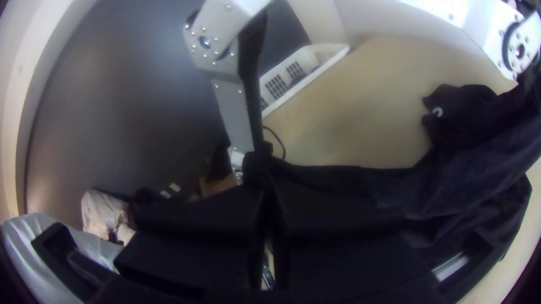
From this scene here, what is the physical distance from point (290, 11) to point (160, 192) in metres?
2.10

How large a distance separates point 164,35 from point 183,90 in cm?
46.8

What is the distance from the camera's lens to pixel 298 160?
1.469 feet

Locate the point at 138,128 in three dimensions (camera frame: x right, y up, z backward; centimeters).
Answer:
(-111.5, 0.4, -136.1)

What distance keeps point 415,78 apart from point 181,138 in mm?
1642

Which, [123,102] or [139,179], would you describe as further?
[139,179]

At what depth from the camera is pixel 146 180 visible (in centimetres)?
157.0

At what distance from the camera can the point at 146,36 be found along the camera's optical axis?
109.3 cm

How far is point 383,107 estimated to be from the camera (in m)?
0.40

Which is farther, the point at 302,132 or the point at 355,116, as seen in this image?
the point at 302,132

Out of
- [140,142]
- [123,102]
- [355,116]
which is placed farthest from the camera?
[140,142]

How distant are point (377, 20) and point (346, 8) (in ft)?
0.72

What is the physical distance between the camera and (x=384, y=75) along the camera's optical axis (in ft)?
1.56

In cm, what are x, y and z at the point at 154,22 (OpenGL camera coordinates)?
(-85.9, 78.7, -106.9)

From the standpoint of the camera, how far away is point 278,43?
149.4 centimetres

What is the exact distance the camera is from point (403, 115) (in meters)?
0.35

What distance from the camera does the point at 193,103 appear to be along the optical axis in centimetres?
145.7

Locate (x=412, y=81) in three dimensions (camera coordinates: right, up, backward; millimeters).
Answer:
(370, 123, -395)

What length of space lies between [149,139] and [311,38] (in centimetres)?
166.6

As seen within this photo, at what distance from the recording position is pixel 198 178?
176.5 centimetres

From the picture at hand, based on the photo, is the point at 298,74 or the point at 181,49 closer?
the point at 298,74

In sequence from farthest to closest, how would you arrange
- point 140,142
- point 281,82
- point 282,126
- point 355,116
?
point 140,142, point 281,82, point 282,126, point 355,116

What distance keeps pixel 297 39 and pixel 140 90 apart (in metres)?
1.36
